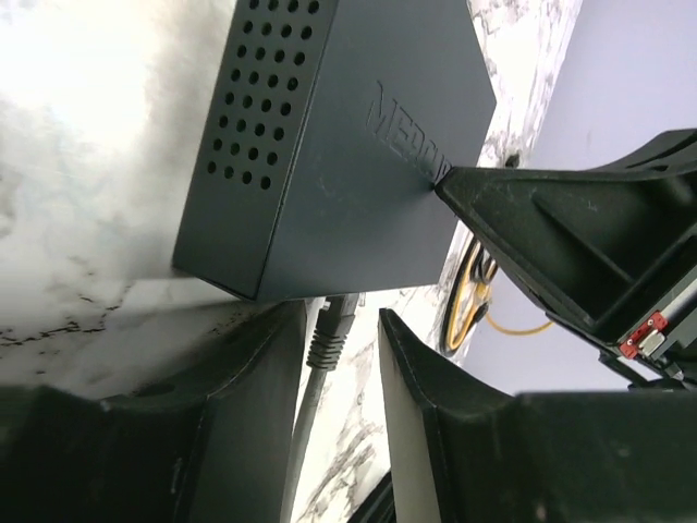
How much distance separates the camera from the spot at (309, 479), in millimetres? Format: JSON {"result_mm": 226}
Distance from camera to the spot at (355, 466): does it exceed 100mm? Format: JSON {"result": true}
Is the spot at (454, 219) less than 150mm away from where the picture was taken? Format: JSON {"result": false}
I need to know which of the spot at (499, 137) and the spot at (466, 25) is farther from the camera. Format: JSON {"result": "spot at (499, 137)"}
